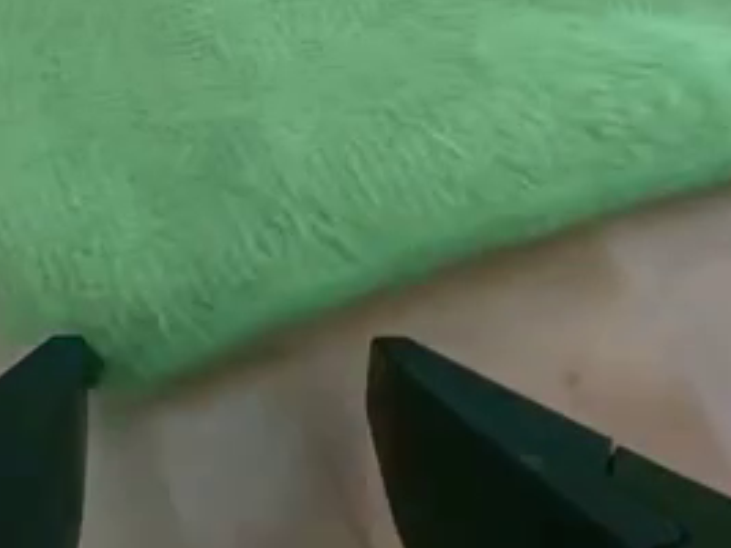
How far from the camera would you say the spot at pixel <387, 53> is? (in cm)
13 centimetres.
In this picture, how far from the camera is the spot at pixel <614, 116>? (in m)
0.13 metres.
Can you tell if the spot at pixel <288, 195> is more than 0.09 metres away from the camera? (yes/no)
Yes.
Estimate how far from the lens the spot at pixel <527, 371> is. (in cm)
12 centimetres.
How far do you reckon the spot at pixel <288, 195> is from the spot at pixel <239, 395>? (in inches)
1 inch.
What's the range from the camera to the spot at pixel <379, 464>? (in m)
0.12 metres.
